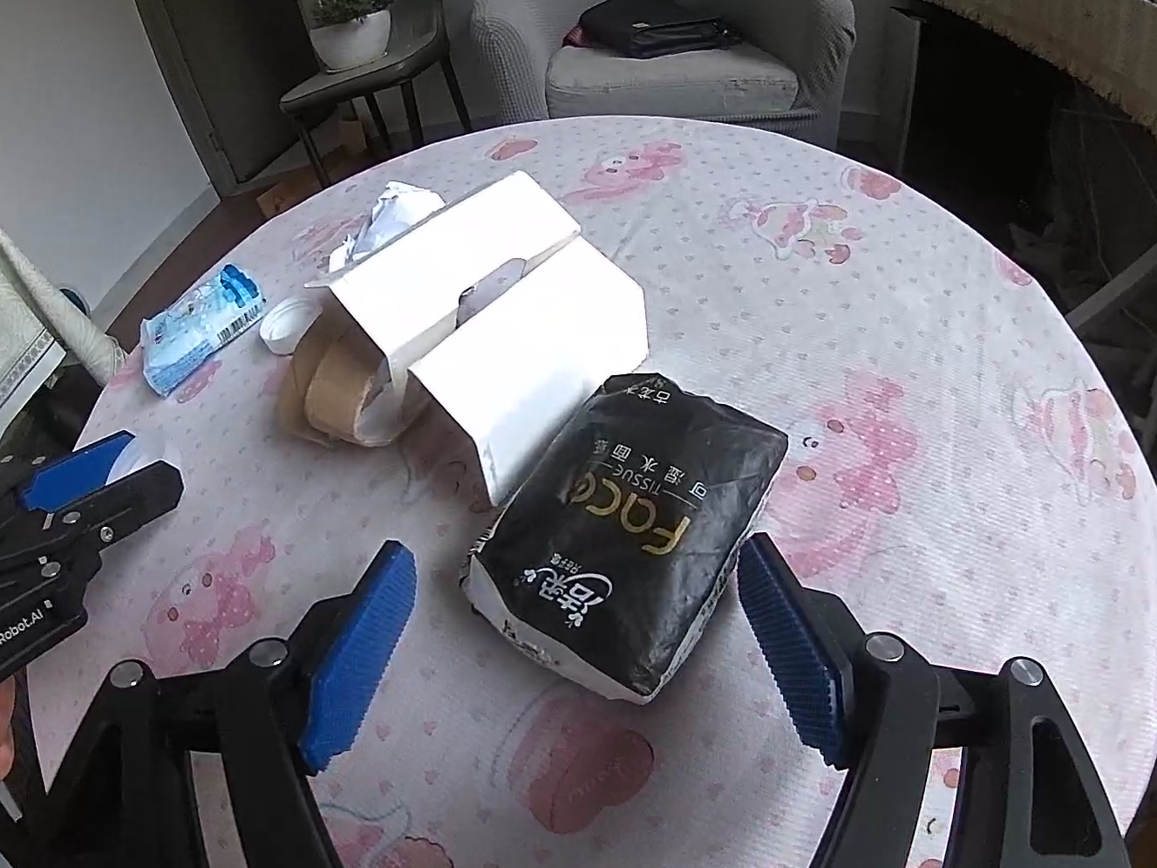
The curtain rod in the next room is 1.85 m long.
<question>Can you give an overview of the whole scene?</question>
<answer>Various household items sit on a pink patterned tablecloth, with black gripper jaws in the foreground and part of another gripper at the left. Behind the table are a grey armchair with a dark bag on it and a chair holding a potted plant.</answer>
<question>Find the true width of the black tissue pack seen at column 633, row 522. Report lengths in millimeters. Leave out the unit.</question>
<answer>51</answer>
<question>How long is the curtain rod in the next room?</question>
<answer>1.85 m</answer>
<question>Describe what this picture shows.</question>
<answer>A gripper with blue pads reaches over a cloth-covered table holding several packs, an open box and a roll of tape.</answer>
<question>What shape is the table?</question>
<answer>The table is round.</answer>
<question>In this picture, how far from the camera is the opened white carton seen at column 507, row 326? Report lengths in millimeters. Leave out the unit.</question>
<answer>140</answer>
